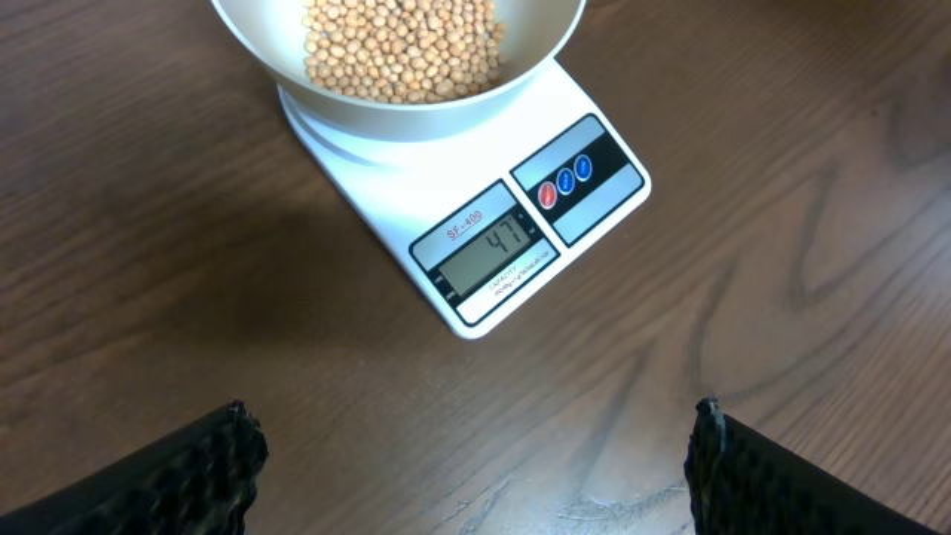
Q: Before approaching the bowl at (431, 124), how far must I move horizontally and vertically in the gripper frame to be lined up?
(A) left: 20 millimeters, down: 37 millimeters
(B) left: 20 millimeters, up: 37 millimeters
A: (B)
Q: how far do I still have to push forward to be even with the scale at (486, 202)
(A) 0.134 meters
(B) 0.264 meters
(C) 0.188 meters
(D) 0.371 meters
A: (C)
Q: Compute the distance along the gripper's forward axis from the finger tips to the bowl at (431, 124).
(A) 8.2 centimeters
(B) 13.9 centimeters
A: (B)
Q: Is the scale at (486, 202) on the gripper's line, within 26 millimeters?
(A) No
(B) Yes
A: (B)
